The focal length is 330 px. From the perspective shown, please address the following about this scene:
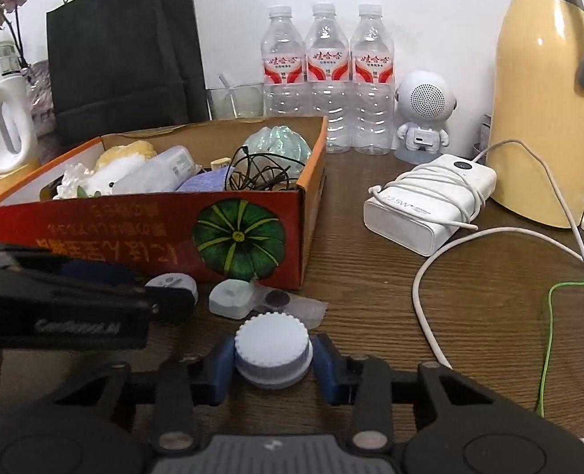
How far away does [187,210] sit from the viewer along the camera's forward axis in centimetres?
19.0

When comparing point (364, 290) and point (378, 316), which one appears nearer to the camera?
point (378, 316)

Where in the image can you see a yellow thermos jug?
[550, 87]

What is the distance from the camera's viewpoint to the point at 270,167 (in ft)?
1.089

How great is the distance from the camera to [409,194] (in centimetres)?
26.3

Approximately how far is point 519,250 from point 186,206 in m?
0.268

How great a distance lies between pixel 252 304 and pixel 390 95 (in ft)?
1.198

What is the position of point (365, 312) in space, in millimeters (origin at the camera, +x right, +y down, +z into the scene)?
(45, 45, 194)

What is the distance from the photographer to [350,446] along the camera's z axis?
0.053 m

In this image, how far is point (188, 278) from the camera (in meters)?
0.213

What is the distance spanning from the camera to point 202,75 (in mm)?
482

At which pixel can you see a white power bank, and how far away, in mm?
[430, 200], 252 mm

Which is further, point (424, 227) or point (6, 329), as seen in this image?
point (424, 227)

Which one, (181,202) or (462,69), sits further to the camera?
(462,69)

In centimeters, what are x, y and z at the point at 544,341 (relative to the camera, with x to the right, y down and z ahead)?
(16.2, 6.1, 15.7)

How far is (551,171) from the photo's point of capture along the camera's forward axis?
252 millimetres

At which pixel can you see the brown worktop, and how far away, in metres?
[474,301], 0.195 metres

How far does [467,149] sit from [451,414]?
0.517 meters

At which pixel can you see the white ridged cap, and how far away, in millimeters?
(273, 356), 139 millimeters

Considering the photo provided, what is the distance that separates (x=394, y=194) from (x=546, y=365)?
0.582ft

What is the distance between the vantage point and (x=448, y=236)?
239 millimetres
